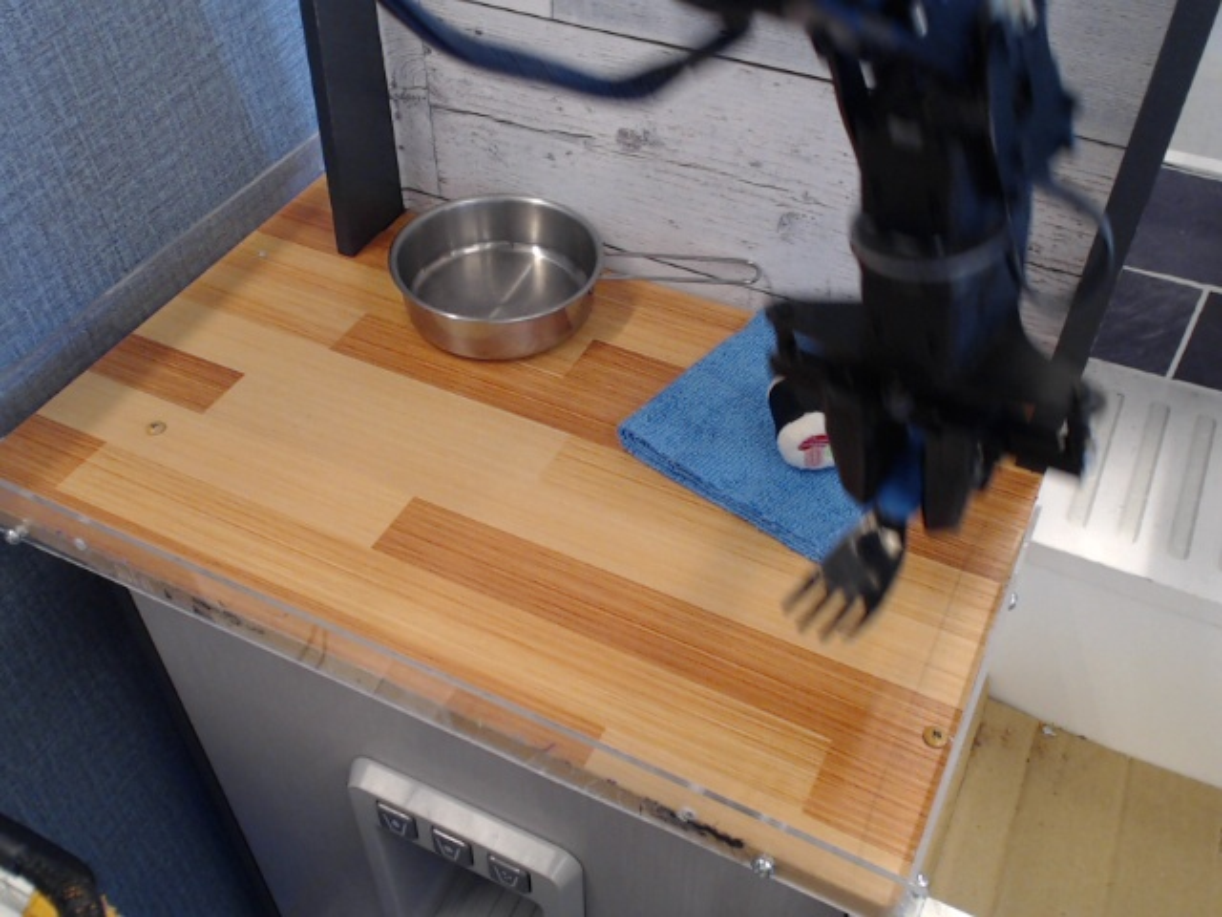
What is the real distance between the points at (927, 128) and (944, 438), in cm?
9.7
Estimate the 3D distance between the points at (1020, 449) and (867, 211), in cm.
8.6
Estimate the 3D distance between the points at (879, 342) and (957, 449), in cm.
3.9
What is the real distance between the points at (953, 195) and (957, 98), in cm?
2.4
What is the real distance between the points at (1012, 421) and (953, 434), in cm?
1.9
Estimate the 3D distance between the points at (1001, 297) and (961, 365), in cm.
2.5
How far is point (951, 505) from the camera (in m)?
0.353
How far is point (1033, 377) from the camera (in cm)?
32.2
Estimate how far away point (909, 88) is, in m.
0.287
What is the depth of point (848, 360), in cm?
35.5
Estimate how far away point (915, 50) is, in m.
0.232
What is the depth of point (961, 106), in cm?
27.8
